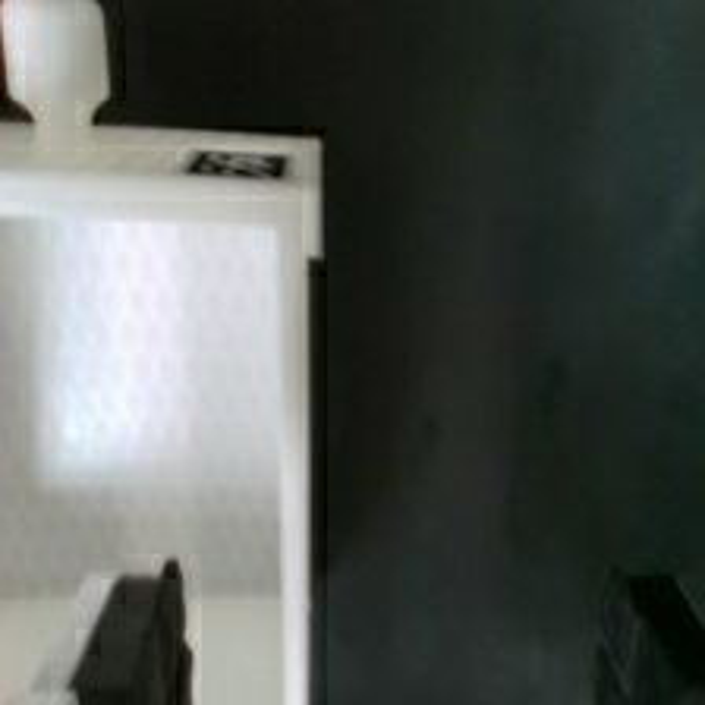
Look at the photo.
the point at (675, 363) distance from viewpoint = 15.5 centimetres.
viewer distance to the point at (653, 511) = 16.4 centimetres.
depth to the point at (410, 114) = 13.7 centimetres.
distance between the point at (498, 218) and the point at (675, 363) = 6.4 centimetres.
